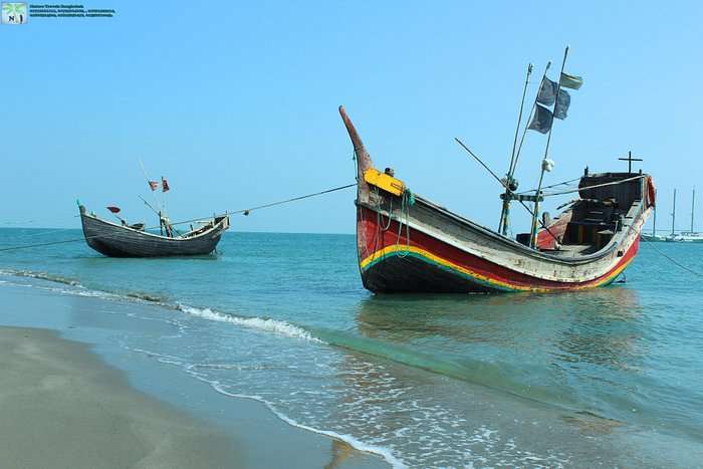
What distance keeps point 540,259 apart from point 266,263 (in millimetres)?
22050

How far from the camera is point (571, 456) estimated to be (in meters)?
4.54

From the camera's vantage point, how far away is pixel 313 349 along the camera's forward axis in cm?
858

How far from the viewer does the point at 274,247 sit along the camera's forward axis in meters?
71.1

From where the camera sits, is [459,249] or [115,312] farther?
[459,249]

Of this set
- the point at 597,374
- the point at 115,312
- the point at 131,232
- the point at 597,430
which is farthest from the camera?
the point at 131,232

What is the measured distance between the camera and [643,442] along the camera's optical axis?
506cm

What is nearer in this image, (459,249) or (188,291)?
(459,249)

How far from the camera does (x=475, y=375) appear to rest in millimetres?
7492

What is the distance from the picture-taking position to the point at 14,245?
5722 cm

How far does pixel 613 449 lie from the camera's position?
15.7 ft

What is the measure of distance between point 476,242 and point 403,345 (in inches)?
221

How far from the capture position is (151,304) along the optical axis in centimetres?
1392

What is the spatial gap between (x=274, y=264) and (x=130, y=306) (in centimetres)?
2122

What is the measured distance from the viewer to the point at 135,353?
7.61m

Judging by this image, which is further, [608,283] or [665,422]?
[608,283]

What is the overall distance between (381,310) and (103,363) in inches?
276

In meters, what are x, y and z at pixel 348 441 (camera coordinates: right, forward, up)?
(-0.02, 4.61, -1.49)

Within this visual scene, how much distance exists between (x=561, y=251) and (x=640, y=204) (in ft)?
9.03

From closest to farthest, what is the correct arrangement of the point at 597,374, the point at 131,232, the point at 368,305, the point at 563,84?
the point at 597,374, the point at 368,305, the point at 563,84, the point at 131,232

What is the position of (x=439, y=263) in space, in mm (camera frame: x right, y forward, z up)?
(1944, 14164, -644)

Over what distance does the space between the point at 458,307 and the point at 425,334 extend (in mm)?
3274

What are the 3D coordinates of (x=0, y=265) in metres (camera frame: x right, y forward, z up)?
(-14.90, 27.17, -1.32)
